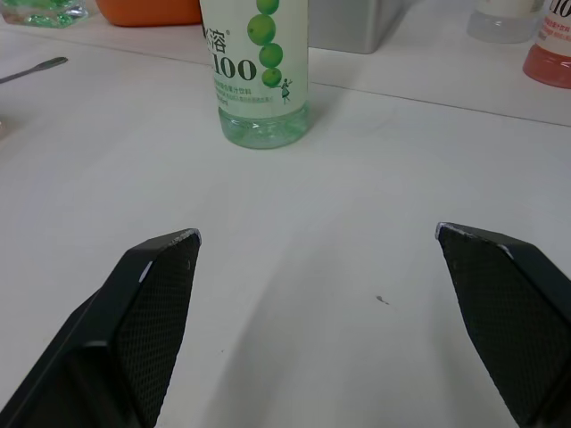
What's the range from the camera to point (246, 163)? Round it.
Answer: Point (246, 163) sits about 22 cm away.
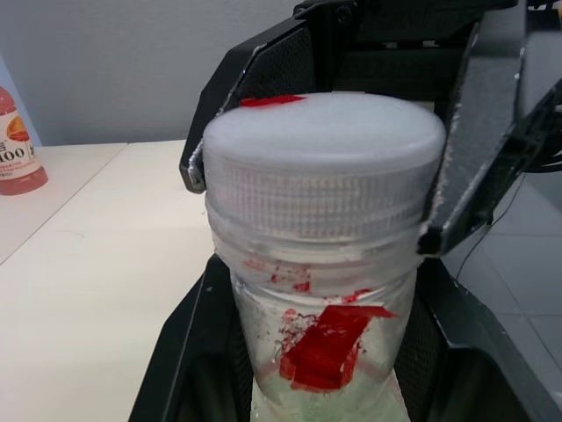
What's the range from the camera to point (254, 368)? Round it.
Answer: Point (254, 368) sits about 7 cm away.
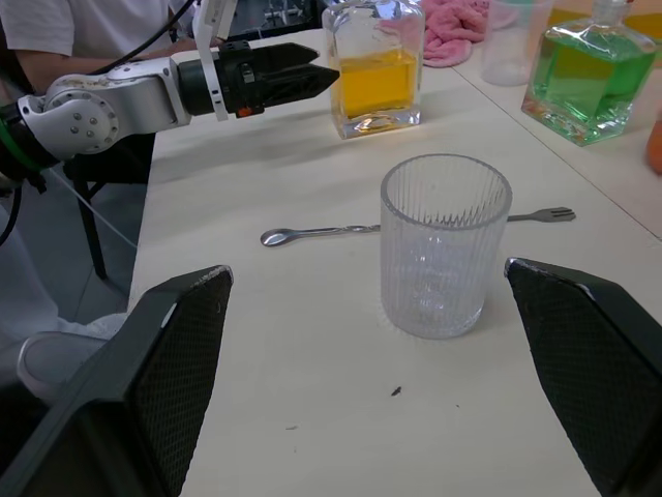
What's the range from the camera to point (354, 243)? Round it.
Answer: Point (354, 243) sits about 32 cm away.
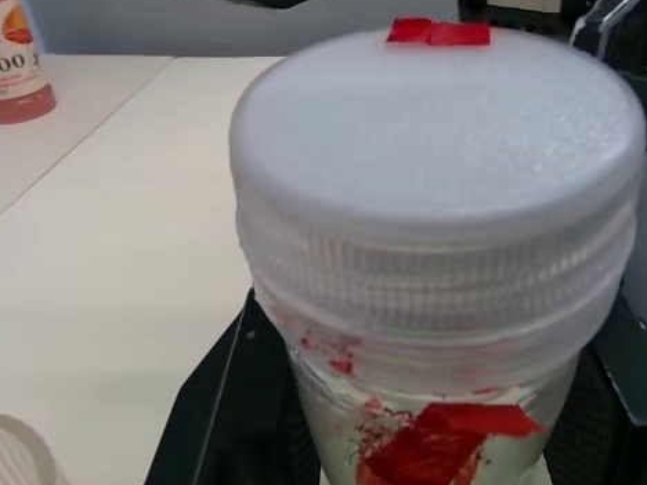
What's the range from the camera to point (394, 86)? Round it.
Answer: Point (394, 86) sits about 6 cm away.
